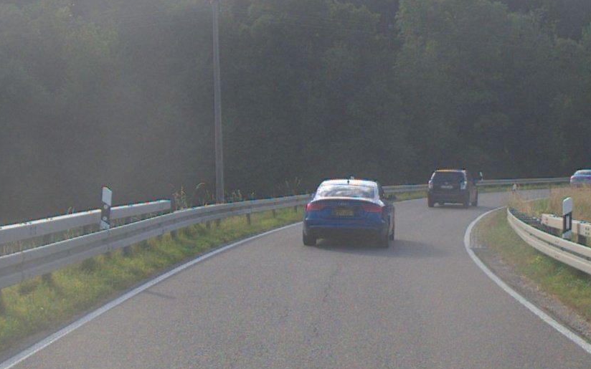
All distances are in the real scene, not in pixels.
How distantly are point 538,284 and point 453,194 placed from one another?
31857mm

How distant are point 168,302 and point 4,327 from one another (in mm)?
3365

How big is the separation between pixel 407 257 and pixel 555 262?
4.79 meters

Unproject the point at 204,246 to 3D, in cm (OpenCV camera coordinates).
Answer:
(-177, 115, 2261)

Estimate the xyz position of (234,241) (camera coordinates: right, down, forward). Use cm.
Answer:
(-133, 119, 2556)

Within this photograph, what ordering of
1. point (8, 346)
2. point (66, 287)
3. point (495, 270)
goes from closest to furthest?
point (8, 346)
point (66, 287)
point (495, 270)

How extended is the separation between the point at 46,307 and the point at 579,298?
6.69 metres

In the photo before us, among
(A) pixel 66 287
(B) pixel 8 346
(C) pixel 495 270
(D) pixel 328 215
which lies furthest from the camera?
(D) pixel 328 215

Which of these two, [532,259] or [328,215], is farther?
[328,215]

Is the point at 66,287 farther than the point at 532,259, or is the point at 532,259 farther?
the point at 532,259

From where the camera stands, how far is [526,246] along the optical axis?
23719 millimetres

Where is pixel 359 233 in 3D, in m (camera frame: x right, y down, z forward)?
(1.28, 0.93, 23.03)

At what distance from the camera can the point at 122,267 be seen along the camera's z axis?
56.5ft

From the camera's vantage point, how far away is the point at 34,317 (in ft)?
40.4

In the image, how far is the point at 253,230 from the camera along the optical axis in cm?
2858

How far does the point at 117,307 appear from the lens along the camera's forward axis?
14101mm

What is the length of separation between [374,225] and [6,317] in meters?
11.7

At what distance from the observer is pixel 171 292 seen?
15.5m

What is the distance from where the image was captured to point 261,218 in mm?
33972

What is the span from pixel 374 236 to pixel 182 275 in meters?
6.13

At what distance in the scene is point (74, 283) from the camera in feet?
48.3

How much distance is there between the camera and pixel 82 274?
52.3 ft
